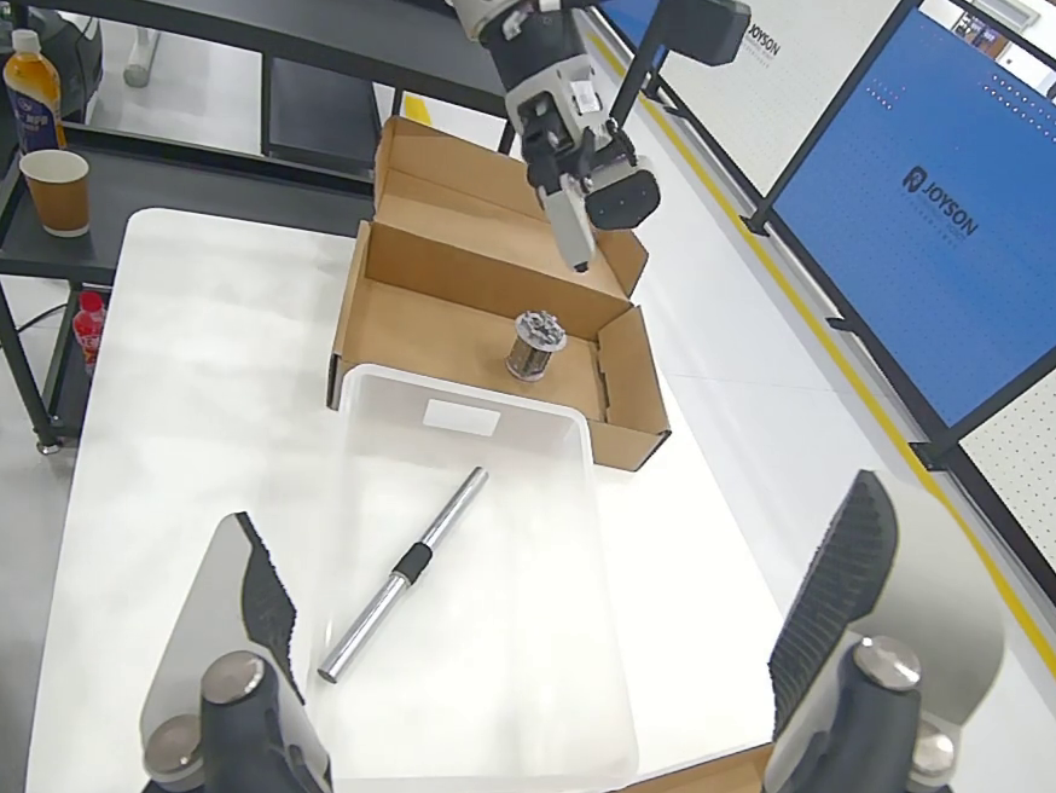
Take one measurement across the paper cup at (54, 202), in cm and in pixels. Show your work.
Real span ~ 10.3 cm
Edge pixels: (53, 150), (56, 235)
Span in the image = sqrt((56 - 53)**2 + (235 - 150)**2) = 85 px
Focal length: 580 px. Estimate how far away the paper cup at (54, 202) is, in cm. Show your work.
Depth = focal length * real span / span in the image = 580 * 10.3 / 85 = 70.3 cm
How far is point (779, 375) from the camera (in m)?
1.966
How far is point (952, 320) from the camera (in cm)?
187.0
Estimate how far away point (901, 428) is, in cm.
202.1
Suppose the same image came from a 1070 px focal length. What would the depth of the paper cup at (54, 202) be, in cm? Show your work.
Depth = focal length * real span / span in the image = 1070 * 10.3 / 85 = 129.7 cm
